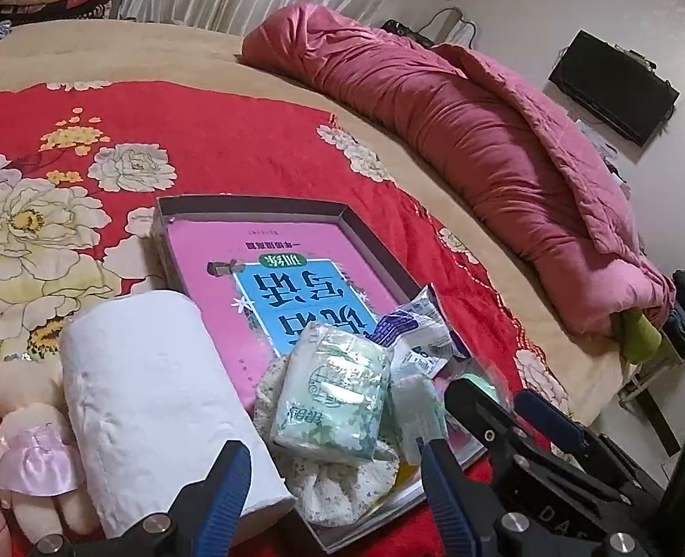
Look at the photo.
which of the paper roll at pixel (155, 393) and the point at (149, 150) does the camera see from farther away
Answer:
point at (149, 150)
which of the point at (631, 129) and the point at (641, 316) does the camera see from farther away
Answer:
point at (631, 129)
which of the point at (636, 422) and the point at (274, 493) does the camera see from farther away
Answer:
point at (636, 422)
which of the point at (516, 288) and the point at (163, 137) does the camera see from farther away
Answer:
point at (516, 288)
dist the point at (641, 316) to the point at (274, 493)? Report lengths in inches. Just the number.
Answer:
33.5
